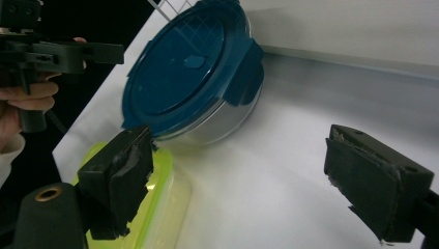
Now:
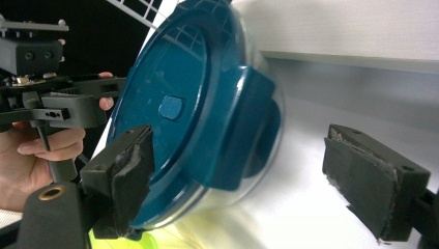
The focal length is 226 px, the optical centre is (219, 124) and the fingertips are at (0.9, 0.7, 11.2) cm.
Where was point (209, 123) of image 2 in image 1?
[224, 68]
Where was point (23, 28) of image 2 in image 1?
out of view
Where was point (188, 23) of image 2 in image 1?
[210, 14]
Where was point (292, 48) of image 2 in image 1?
[272, 43]
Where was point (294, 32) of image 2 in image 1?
[274, 34]
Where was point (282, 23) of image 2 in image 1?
[265, 27]
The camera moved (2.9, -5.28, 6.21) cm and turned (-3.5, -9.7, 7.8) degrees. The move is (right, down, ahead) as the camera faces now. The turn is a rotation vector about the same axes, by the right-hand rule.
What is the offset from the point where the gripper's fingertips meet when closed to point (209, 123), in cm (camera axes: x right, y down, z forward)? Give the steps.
Match in image 1: (224, 68)
Lens distortion: small
Corrected for the turn = (224, 68) rotated by (3.5, 9.7, -7.8) degrees = (254, 49)
Shift in y = 49 - 123 = -74 px
Pixels from centre = 49 - 124 = -75 px
Depth = (focal length × move down - pixels from centre × move ahead) / shift = (226 × (-5.28) - (-75) × 6.21) / (-74) = (-1193.28 - (-465.75)) / (-74) = -727.53 / (-74) = 9.8 cm
Right of the camera = (x - centre x) × depth / focal length = (209 - 219) × 9.8 / 226 = -0.4 cm
Down from the camera = (y - centre y) × depth / focal length = (123 - 124) × 9.8 / 226 = 0.0 cm
From the fingertips = (right, down, depth) - fingertips = (-0.4, 0.0, 9.8) - (0.9, 0.7, 11.2) = (-1.3, -0.7, -1.4) cm
Would closing now pinch that exact spot? maybe
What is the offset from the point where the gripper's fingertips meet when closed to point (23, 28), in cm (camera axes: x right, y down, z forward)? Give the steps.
Match in image 1: out of view, so can't triangulate
Depth ≈ 19.4 cm
Right of the camera ≈ -17.0 cm
Down from the camera ≈ -8.3 cm
From the fingertips = (right, down, depth) - fingertips = (-17.0, -8.3, 19.4) - (0.9, 0.7, 11.2) = (-17.9, -9.0, 8.2) cm
Would closing now pinch that exact spot? no
